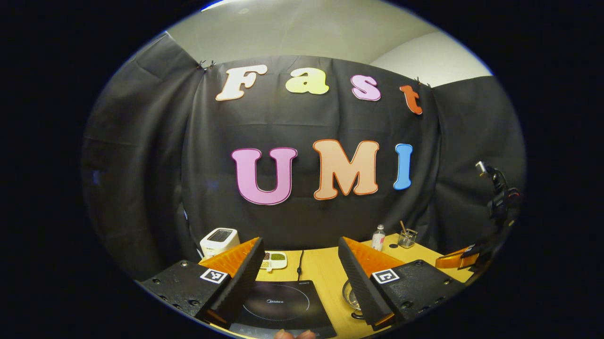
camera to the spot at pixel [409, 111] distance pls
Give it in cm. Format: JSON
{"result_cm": 72.9}
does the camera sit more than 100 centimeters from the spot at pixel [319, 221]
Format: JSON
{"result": false}
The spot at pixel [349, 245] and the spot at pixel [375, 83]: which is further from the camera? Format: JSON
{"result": "spot at pixel [375, 83]"}
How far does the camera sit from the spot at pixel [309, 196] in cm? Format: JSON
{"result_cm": 69.8}
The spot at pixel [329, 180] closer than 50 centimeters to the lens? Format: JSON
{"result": false}
